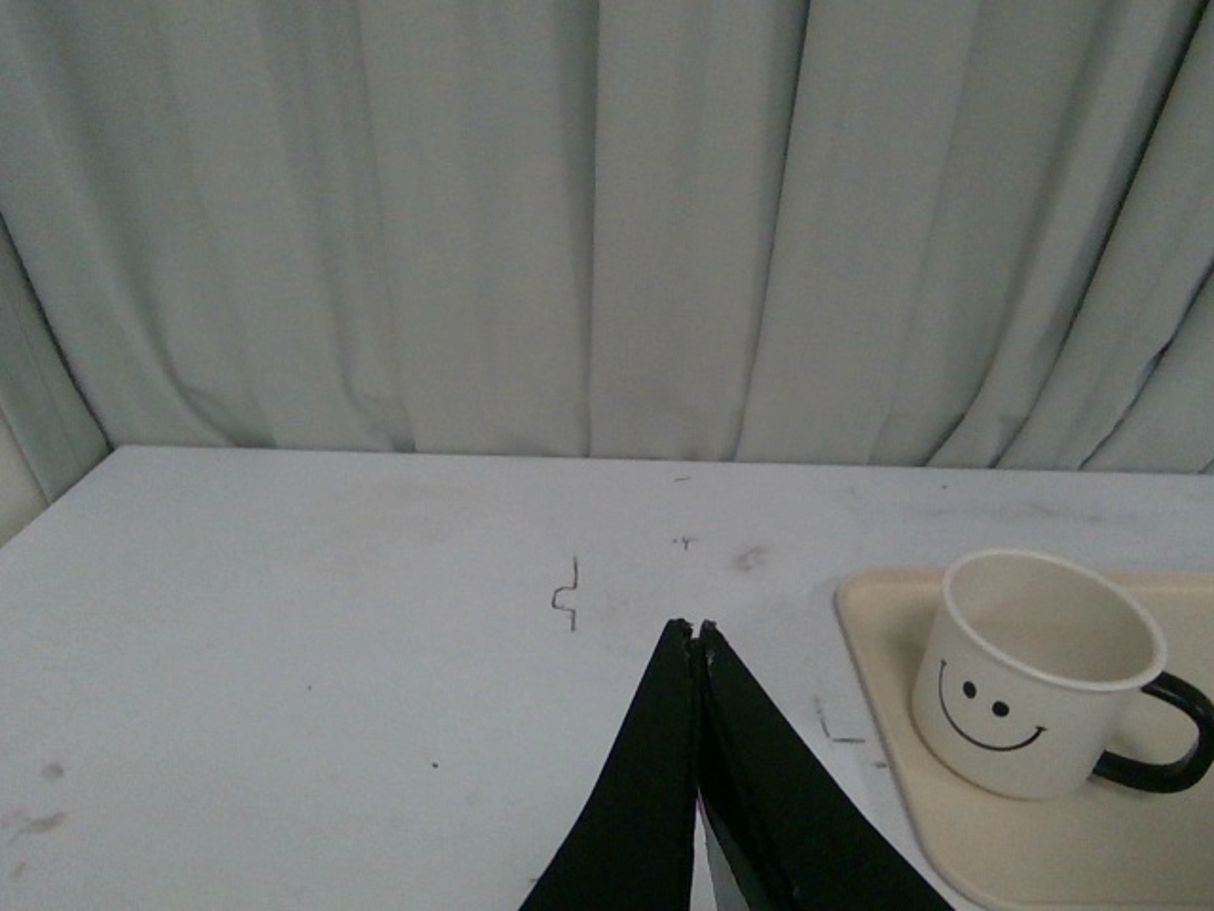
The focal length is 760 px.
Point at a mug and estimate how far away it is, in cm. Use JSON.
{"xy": [1048, 716], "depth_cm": 32.1}
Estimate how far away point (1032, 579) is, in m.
0.386
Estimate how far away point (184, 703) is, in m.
0.408
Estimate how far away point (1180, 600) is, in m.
0.489
